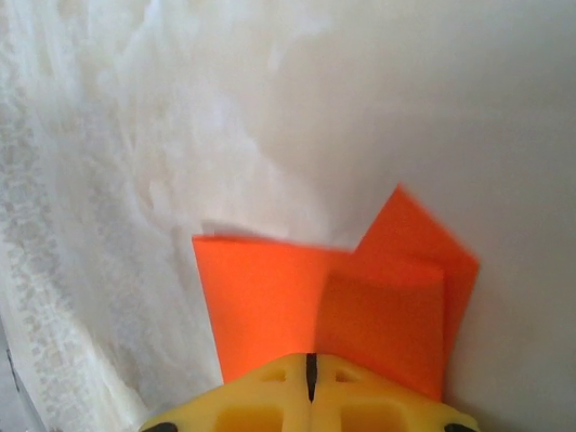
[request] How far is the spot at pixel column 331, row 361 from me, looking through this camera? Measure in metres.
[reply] around 0.085 metres
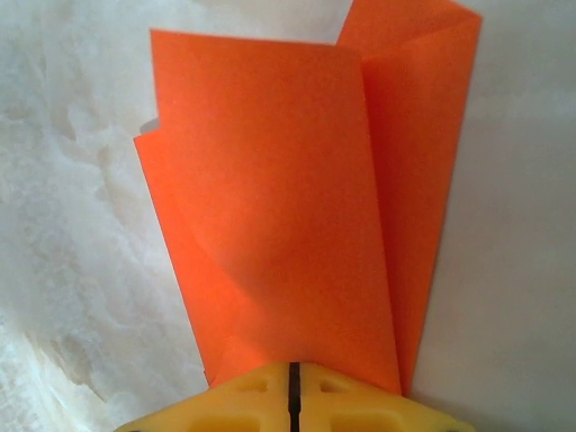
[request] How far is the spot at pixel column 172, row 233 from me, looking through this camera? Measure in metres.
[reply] around 0.107 metres
